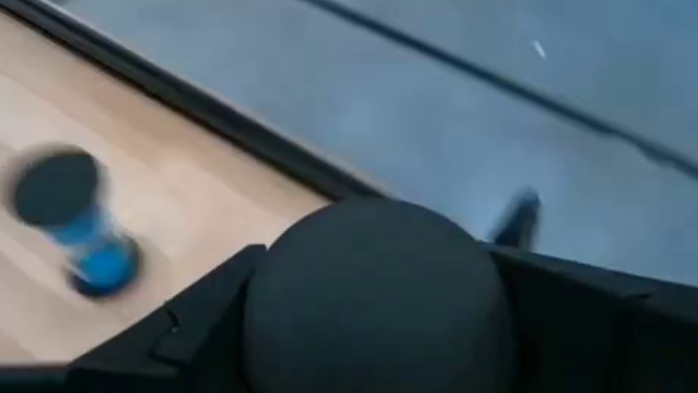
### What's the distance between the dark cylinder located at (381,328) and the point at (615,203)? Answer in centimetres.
165.2 cm

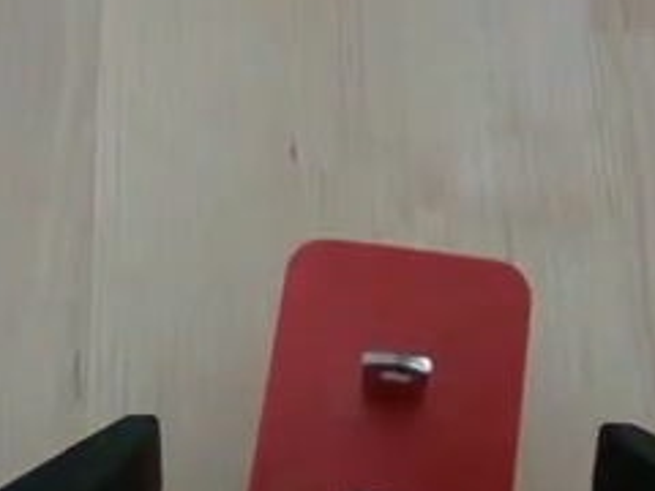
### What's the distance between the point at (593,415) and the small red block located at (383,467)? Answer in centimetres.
6.8 cm

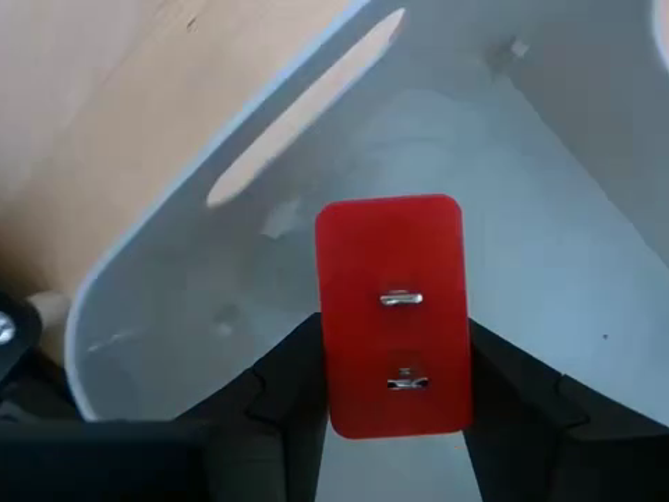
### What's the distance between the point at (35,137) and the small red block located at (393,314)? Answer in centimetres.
14.4 cm

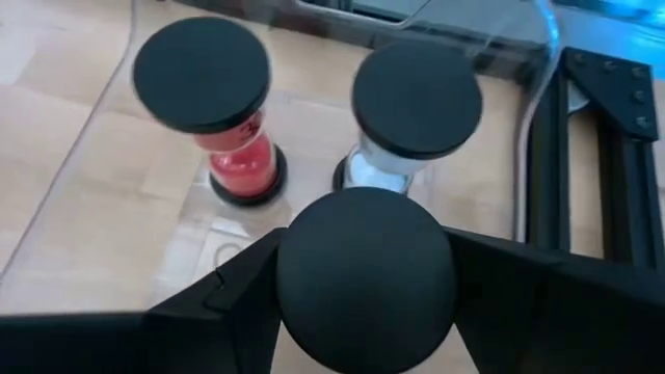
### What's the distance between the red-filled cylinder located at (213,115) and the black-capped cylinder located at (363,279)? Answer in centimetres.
7.0 cm

